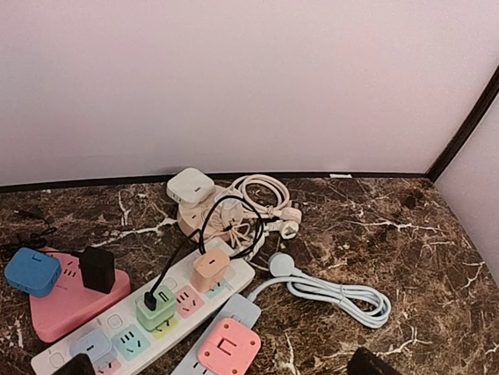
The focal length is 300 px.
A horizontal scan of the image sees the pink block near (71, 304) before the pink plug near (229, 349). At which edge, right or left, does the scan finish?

Right

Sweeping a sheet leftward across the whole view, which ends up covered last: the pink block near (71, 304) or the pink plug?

The pink block

